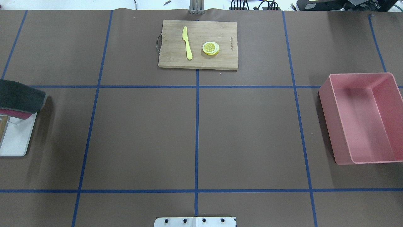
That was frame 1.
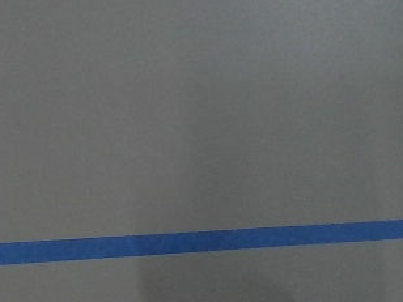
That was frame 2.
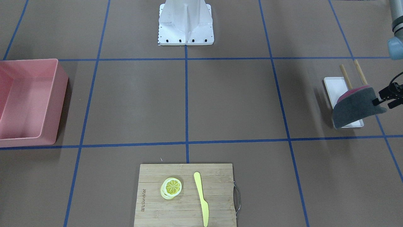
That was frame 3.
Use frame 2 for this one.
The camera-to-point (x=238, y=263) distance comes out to 297 millimeters.
